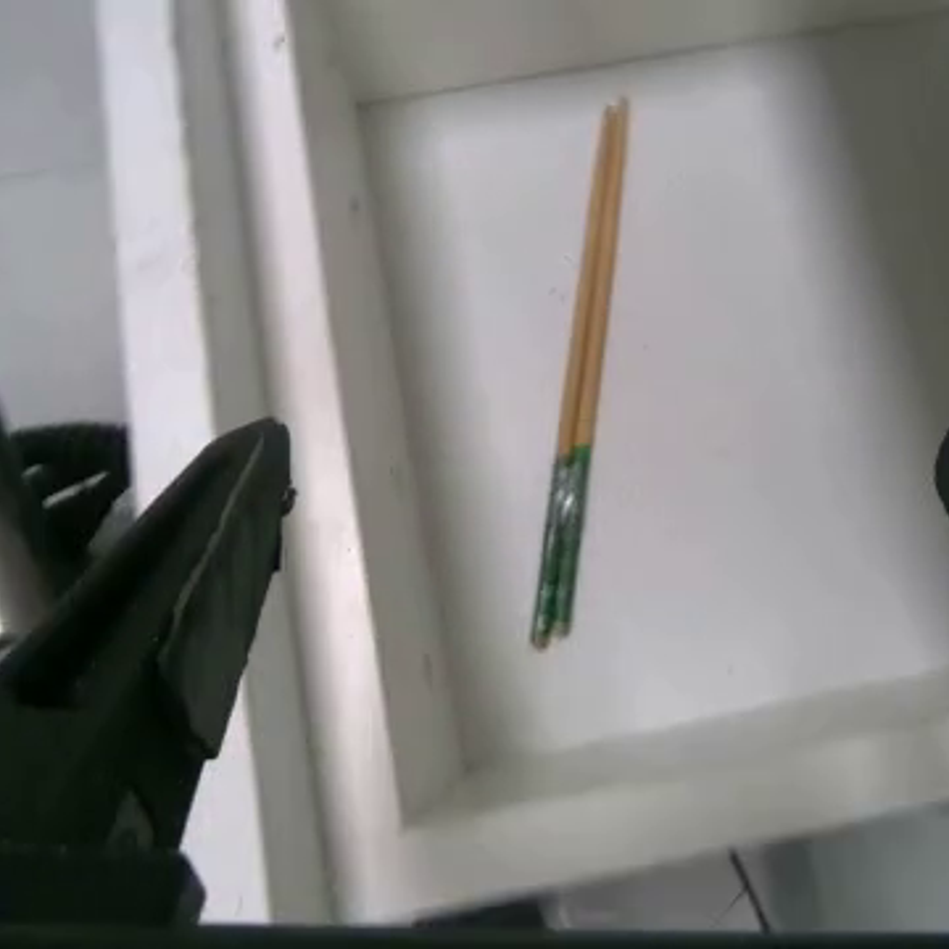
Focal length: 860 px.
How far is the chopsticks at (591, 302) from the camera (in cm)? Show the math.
Actual span ≈ 23.5 cm
Edge pixels: (549, 643), (616, 104)
Span in pixels = √((616 − 549)² + (643 − 104)²) = 543 px
Distance from the camera = focal length × actual span / span in pixels = 860 × 23.5 / 543 = 37.2 cm
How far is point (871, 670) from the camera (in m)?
0.33
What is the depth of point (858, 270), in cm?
35.9
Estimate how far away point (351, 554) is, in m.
0.20
